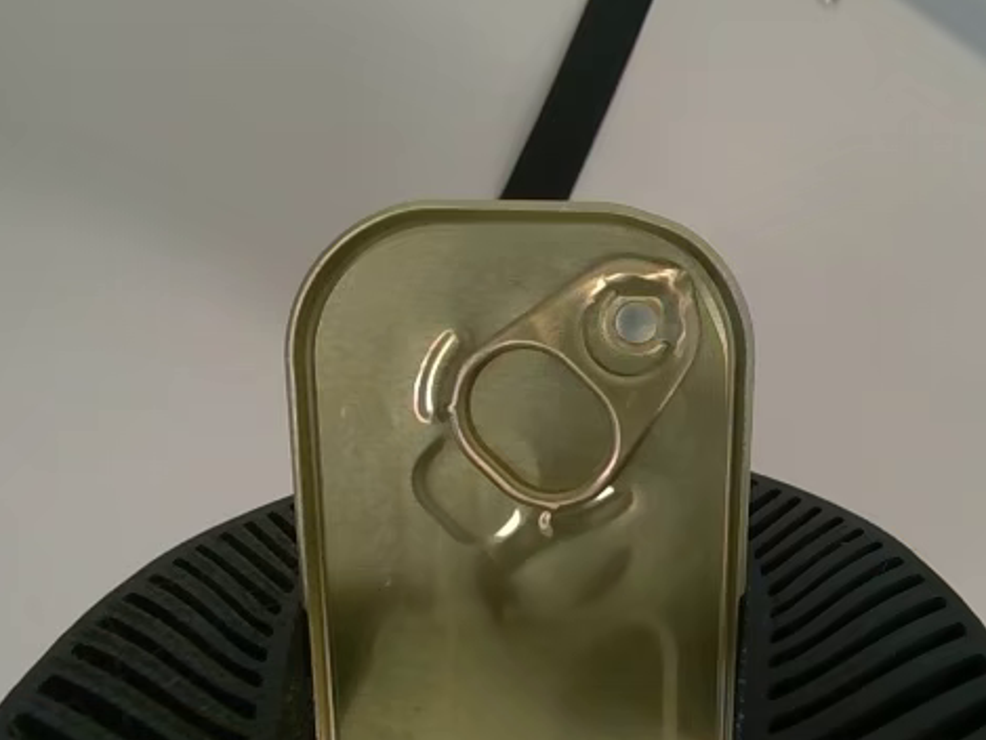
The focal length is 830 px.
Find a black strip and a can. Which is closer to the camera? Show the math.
Black strip: at (585, 83), depth: about 33.5 cm
Can: at (520, 377), depth: about 9.0 cm
Comparison: 9.0 < 33.5
Answer: can
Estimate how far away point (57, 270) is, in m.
0.267
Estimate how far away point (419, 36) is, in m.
0.317
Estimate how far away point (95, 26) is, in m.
0.279
